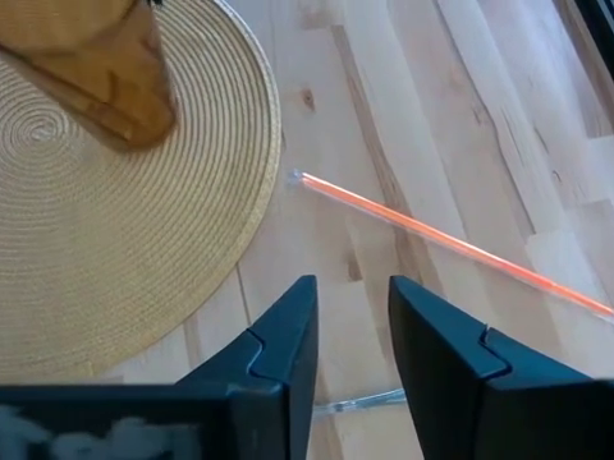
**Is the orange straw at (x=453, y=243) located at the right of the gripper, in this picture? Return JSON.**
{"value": true}

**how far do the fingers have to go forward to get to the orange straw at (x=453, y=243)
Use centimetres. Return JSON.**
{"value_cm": 19.7}

